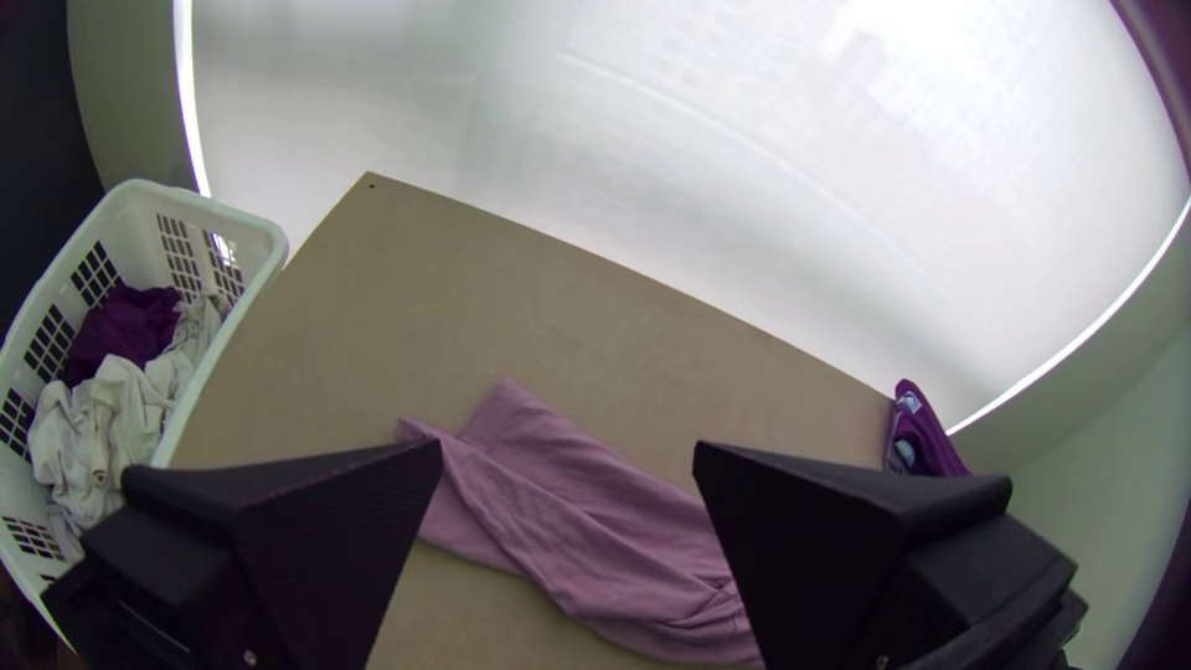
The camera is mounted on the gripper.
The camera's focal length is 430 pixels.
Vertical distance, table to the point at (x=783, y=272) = 80 millimetres
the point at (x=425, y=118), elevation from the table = 89 millimetres
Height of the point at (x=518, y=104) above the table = 143 millimetres
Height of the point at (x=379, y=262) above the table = 0 millimetres
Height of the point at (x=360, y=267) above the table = 0 millimetres
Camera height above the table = 359 millimetres
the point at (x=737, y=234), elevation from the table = 97 millimetres
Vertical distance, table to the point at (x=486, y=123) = 106 millimetres
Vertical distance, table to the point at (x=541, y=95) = 164 millimetres
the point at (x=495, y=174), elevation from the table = 40 millimetres
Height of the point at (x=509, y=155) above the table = 73 millimetres
